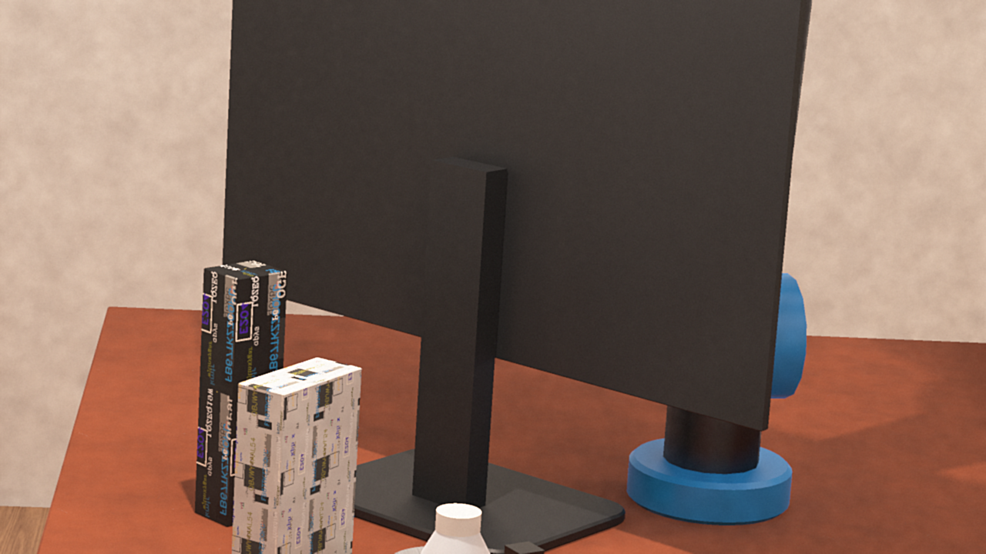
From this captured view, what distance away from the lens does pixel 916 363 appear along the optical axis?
2568 millimetres

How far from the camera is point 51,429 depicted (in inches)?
164.49

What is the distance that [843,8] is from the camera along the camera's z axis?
162.06 inches

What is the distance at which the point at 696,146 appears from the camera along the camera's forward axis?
72.51 inches

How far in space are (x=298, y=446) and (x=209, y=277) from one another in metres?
0.25

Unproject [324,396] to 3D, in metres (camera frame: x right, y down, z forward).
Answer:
(-0.114, 0.081, 1.745)

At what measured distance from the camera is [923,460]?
7.364 feet

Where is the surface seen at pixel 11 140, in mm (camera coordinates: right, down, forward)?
(-761, -216, 4062)

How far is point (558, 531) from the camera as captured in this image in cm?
196.8

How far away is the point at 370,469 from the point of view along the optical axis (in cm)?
208.9

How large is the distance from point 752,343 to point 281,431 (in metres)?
0.35

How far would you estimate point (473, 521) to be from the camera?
1703 mm

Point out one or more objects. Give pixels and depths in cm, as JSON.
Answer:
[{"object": "box", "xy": [229, 361], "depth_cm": 193.2}]

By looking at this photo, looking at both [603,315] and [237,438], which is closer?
[237,438]

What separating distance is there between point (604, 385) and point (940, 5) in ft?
7.71

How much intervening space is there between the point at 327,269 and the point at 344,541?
1.156ft

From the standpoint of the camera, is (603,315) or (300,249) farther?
(300,249)

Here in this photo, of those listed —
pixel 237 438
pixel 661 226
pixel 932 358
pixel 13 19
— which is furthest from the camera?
pixel 13 19
